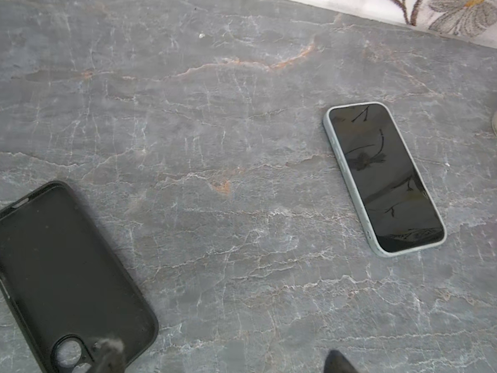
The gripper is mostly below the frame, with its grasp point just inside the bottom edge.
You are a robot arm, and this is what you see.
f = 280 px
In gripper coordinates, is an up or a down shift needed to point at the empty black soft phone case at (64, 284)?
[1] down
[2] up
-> 1
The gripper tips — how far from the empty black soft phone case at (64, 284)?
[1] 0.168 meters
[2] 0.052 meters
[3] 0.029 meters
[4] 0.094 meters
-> 1
